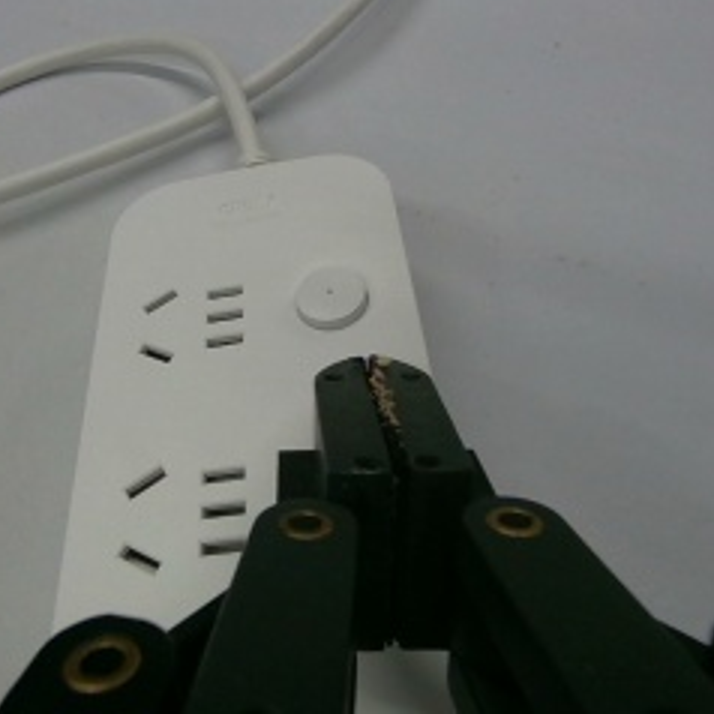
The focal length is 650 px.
Q: Before I do anything, I need to know how wide the round button at <331, 292> is. I need it in centimeters.
A: 1.4 cm
Q: what is distance between the round button at <331, 292> and the white power strip at <259, 289>
I need it in centimeters.
A: 1.6 cm
